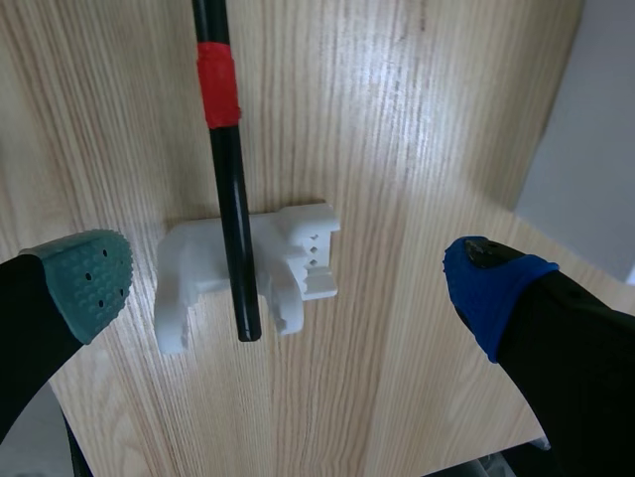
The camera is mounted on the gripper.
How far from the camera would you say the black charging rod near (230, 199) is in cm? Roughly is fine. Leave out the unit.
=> 15
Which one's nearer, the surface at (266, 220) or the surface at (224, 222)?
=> surface at (224, 222)
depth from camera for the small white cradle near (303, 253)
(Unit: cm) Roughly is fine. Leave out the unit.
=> 18
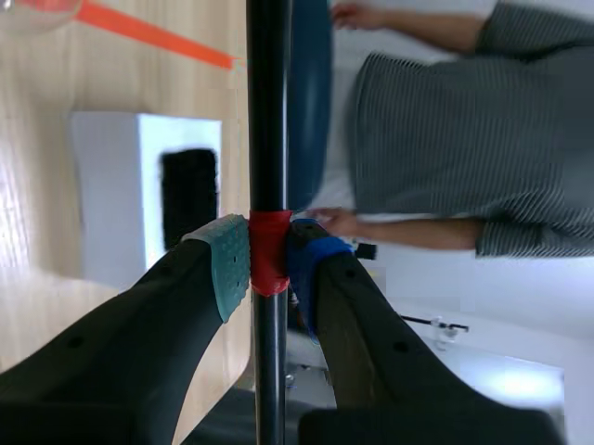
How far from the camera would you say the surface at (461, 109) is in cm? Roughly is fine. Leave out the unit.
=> 66
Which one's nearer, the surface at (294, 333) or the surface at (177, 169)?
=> surface at (177, 169)
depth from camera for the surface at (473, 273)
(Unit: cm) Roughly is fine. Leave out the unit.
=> 191
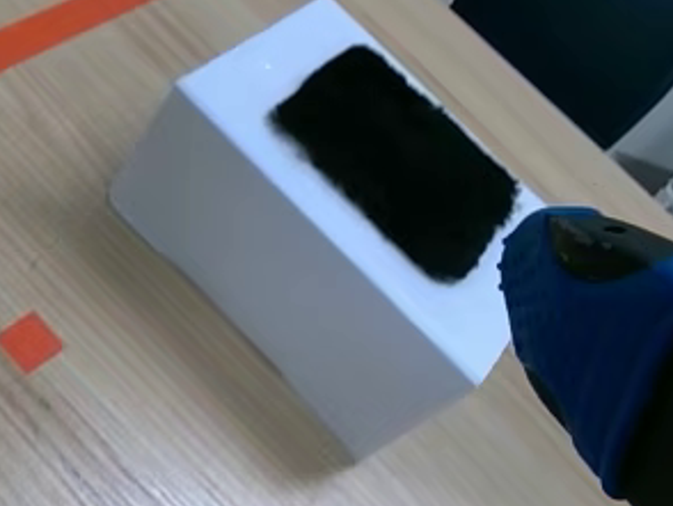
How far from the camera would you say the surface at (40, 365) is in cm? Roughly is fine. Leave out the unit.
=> 32
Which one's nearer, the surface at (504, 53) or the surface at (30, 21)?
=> surface at (30, 21)
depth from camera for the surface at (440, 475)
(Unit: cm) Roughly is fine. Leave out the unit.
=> 39
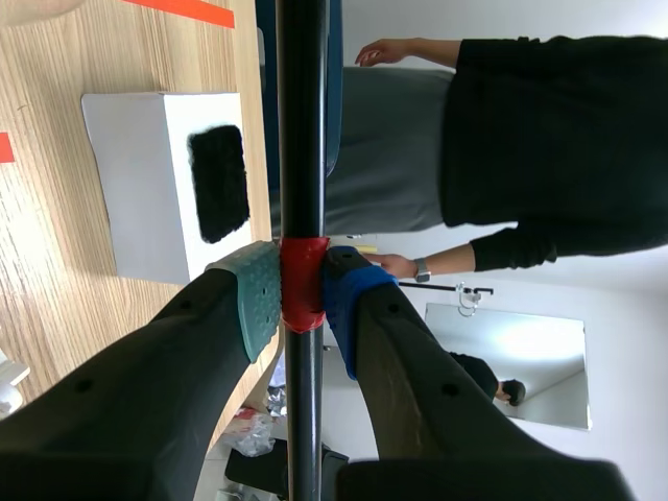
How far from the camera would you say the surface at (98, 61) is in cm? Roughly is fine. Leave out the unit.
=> 32
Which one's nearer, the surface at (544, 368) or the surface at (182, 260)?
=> surface at (182, 260)
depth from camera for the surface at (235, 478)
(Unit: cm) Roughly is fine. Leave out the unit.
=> 223
